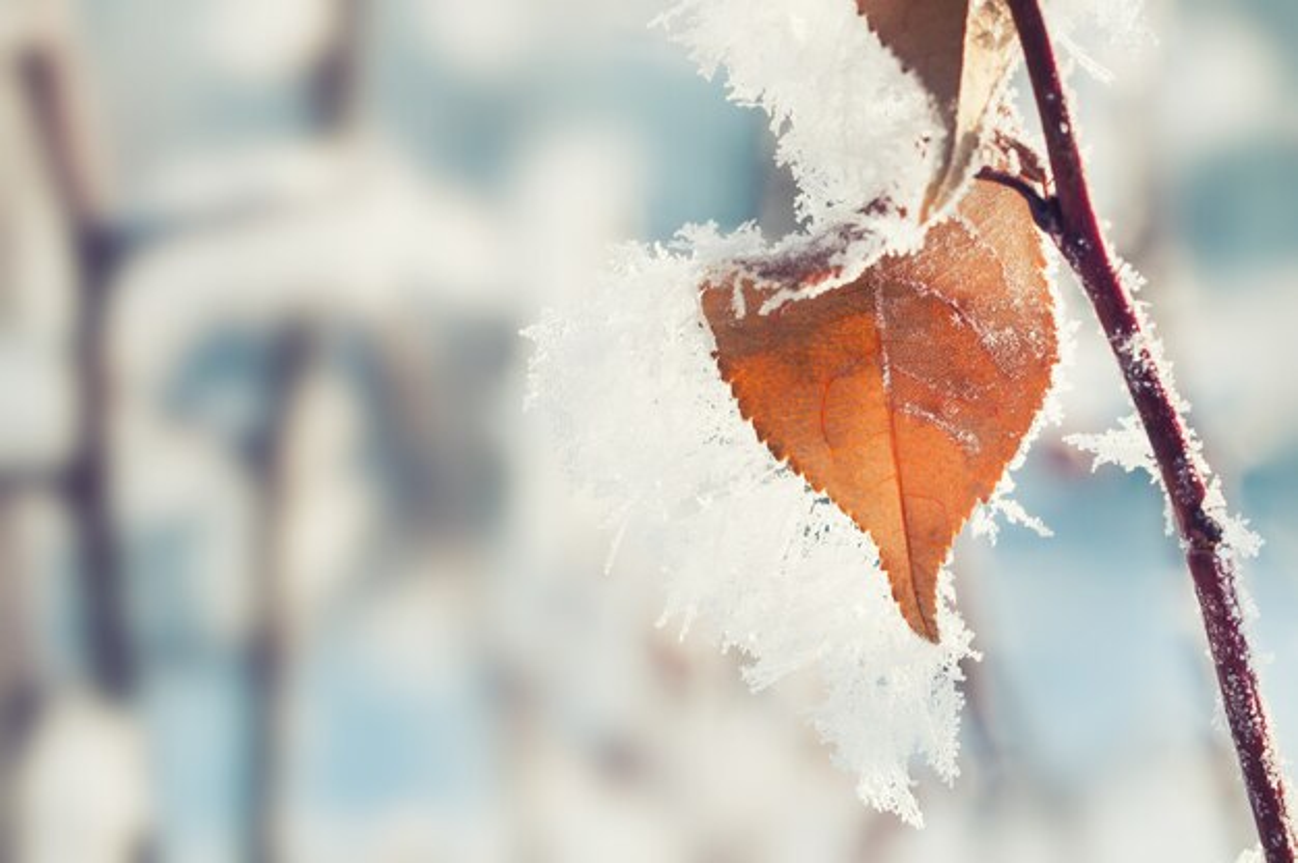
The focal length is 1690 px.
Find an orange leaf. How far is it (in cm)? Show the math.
Position in the image: (900, 380)
Opposite edges: (847, 513), (979, 181)
Size in pixels = sqrt((979 - 847)^2 + (513 - 181)^2) = 357 px
Physical size: about 3.6 cm
Distance = focal length * physical size / size in pixels = 1690 * 3.6 / 357 = 17.0 cm
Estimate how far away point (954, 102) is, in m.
0.14
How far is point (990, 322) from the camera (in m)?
0.17
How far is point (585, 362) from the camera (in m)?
0.18
